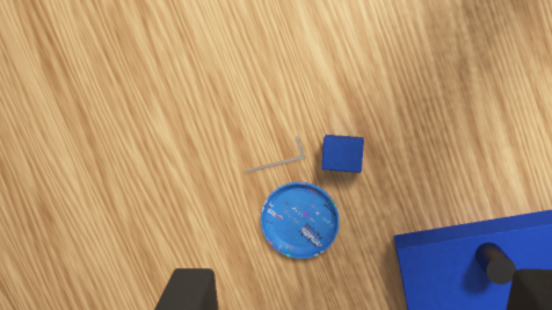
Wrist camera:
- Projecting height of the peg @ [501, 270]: 1.2 inches
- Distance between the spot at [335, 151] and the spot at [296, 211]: 2.8 inches
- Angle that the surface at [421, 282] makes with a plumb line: 90 degrees
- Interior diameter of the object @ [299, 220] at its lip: 2.5 inches
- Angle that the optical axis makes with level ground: 77 degrees
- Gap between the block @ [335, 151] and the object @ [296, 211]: 0.7 inches
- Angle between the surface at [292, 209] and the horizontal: 0 degrees
